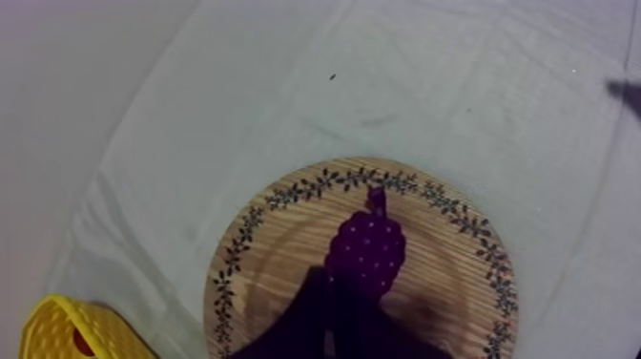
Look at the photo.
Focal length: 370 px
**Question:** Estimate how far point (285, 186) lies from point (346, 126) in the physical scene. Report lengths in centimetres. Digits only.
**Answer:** 9.5

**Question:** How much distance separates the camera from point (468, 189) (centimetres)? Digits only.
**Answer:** 35.7

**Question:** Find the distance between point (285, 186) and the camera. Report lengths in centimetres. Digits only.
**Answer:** 40.9

